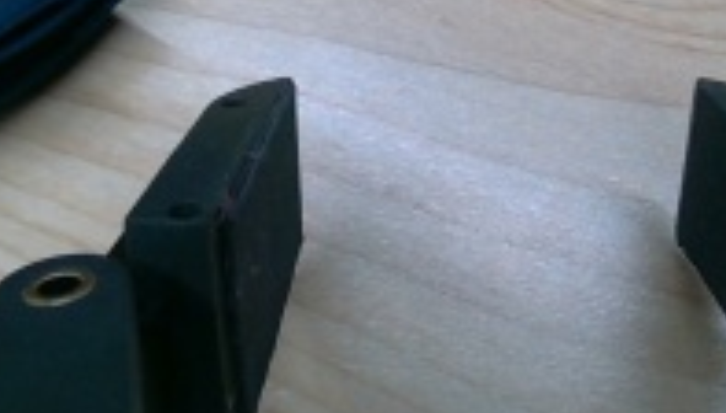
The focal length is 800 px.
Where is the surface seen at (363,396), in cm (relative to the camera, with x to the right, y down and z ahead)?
(0.0, 2.4, 10.6)

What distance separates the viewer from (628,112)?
118 millimetres

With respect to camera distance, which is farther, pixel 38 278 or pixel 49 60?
pixel 49 60

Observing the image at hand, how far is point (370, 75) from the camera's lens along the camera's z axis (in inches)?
4.94

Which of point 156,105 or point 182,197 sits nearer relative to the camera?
point 182,197

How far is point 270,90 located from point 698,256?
0.059 meters

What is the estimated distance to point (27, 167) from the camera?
0.410 feet

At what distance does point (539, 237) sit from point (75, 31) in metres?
0.078

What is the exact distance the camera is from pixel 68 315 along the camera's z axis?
0.212ft

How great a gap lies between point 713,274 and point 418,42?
5.8cm

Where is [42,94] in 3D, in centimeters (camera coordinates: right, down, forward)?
(-5.1, -1.8, 13.0)

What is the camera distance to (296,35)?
13.0 centimetres

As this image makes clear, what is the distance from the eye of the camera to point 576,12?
0.414ft

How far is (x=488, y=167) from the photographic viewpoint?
0.117 m

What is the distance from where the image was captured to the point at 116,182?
0.123 meters

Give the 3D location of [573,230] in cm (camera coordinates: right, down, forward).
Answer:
(3.0, 0.3, 11.2)

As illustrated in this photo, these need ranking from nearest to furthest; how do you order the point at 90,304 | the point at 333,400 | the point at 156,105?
1. the point at 90,304
2. the point at 333,400
3. the point at 156,105

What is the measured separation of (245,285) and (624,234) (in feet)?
0.197

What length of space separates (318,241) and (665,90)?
0.188 feet

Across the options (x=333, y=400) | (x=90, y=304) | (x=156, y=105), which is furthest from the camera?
(x=156, y=105)

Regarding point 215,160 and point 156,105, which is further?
point 156,105

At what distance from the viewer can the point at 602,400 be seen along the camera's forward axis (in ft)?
0.337
